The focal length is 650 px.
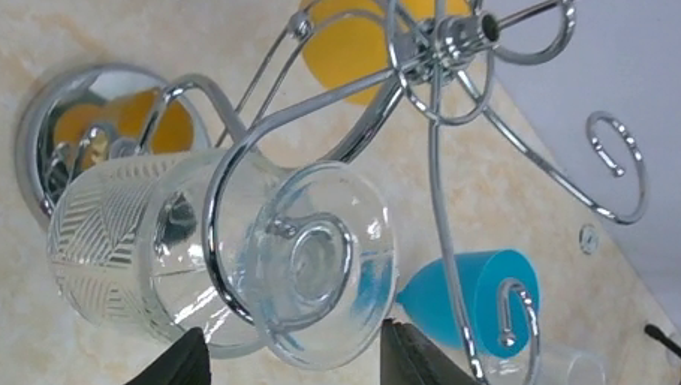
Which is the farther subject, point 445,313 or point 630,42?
point 630,42

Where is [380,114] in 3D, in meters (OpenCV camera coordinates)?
(0.015, -0.029, 0.253)

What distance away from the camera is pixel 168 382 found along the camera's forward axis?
0.102 metres

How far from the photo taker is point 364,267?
180 mm

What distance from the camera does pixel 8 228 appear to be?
0.429 meters

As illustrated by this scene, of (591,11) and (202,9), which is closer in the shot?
(202,9)

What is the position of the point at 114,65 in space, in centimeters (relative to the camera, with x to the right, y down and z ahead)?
(-16.9, -9.4, 48.2)

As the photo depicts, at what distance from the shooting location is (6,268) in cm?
42.5

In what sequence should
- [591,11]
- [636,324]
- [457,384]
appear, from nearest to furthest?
[457,384] < [591,11] < [636,324]

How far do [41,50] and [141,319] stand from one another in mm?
344

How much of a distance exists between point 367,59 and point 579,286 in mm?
621

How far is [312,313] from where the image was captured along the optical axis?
170mm

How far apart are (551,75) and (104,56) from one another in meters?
0.490

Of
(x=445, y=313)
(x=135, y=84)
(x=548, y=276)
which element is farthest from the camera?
(x=548, y=276)

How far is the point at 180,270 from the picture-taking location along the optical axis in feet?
0.557

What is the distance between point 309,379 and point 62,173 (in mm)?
280

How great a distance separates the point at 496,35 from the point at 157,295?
0.458 ft

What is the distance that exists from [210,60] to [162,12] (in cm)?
5.3

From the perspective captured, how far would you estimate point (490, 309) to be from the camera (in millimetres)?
496

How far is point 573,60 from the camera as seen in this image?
2.370ft

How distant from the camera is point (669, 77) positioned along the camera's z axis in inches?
27.03

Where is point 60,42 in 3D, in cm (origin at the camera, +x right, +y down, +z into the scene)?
(-20.3, -10.8, 46.6)

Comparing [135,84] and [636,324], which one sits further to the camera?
[636,324]
